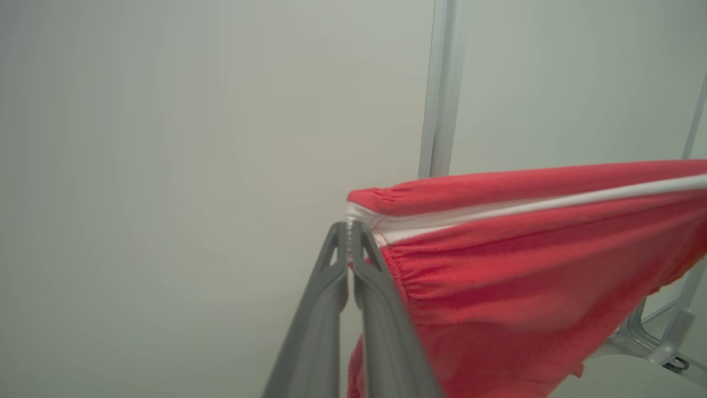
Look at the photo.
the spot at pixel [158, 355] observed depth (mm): 417
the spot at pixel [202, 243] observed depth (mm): 404
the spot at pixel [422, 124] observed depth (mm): 494
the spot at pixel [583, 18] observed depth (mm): 535
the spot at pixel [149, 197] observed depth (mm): 362
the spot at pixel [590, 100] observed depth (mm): 613
